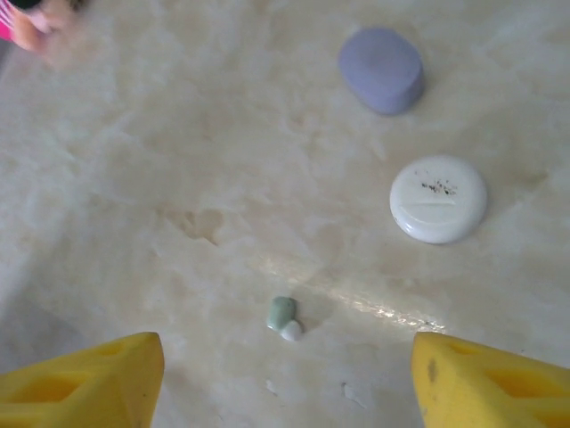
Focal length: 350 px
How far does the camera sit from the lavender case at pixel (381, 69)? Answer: 0.211 m.
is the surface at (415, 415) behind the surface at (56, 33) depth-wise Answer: No.
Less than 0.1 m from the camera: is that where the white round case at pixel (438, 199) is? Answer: No.
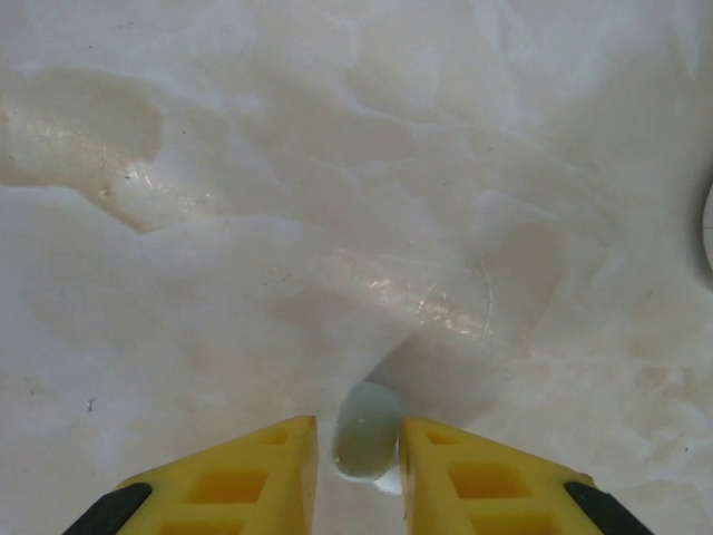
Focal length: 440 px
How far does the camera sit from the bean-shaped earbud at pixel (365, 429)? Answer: 0.100 m.
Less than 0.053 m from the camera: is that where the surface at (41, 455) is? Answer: No.
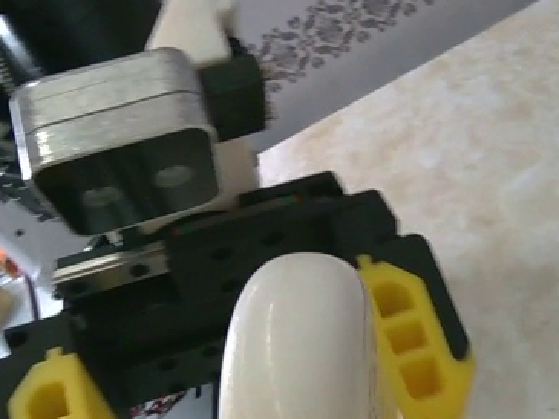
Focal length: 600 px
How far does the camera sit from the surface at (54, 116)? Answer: 0.133 m.
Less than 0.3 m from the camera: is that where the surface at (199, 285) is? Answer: Yes.
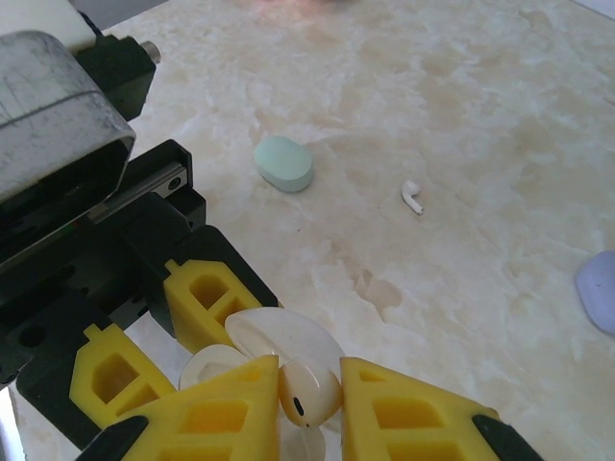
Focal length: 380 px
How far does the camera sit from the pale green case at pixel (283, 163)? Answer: 0.341 m.
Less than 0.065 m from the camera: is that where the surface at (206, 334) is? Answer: No.
